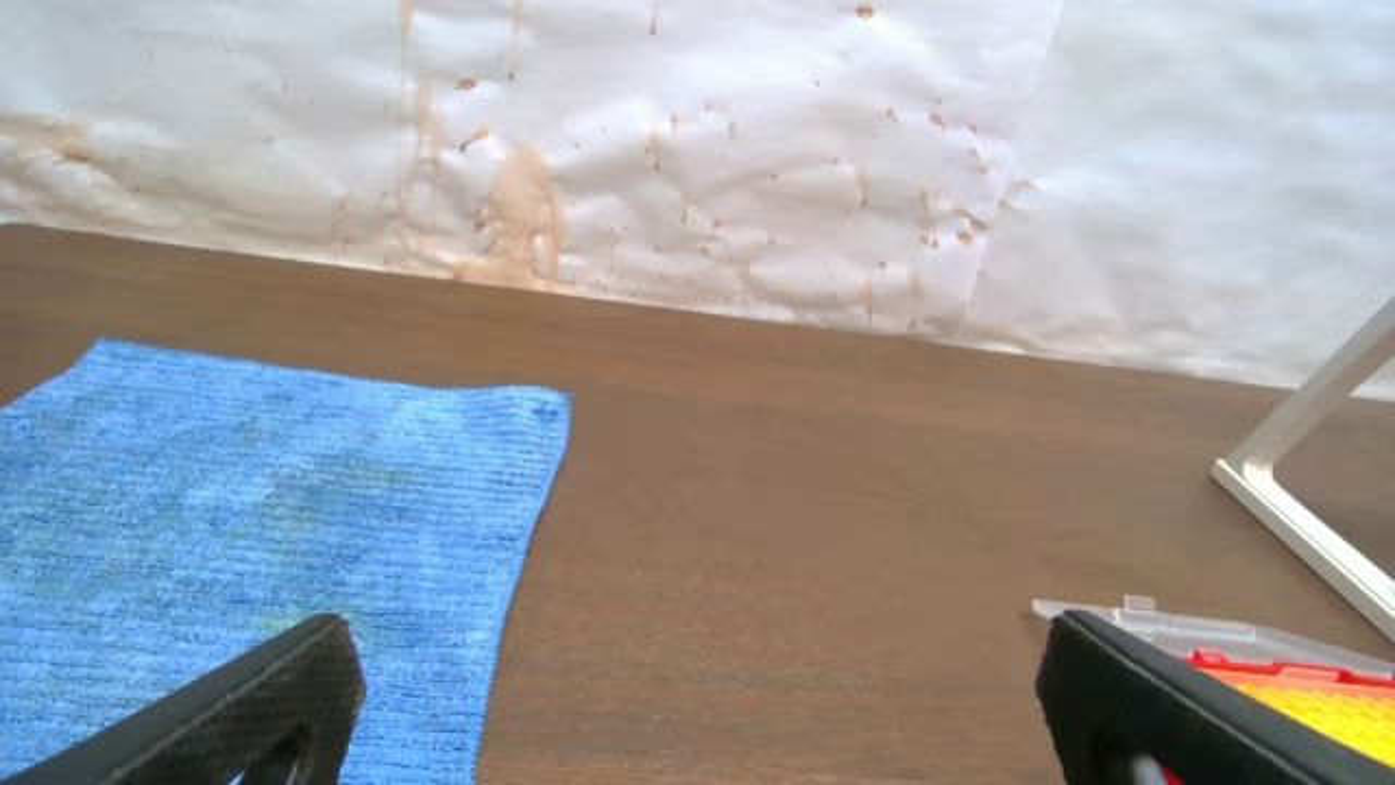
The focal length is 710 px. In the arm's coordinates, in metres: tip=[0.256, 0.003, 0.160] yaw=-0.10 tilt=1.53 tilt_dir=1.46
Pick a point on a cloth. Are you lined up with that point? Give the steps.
Cloth: at (240, 493)
Where the gripper would land if it went straight down: below the picture
Error right in the picture ~ -0.209 m
Error up in the picture ~ 0.198 m
Picture right, in the arm's axes = (cos(yaw), sin(yaw)) = (cos(-0.10), sin(-0.10)) = (0.995, -0.100)
Picture up, in the arm's axes = (-sin(yaw), cos(yaw)) = (0.100, 0.995)
Move = error right * picture right + error up * picture up = -0.209 * (0.995, -0.100) + 0.198 * (0.100, 0.995) = (-0.188, 0.218) m
Goal = tip + move = (0.256, 0.003) + (-0.188, 0.218) = (0.068, 0.221) m
Distance to move = sqrt((-0.188)**2 + 0.218**2) = 0.288 m
Lined up (within 0.02 m)? 0.288 >= 0.02, so no
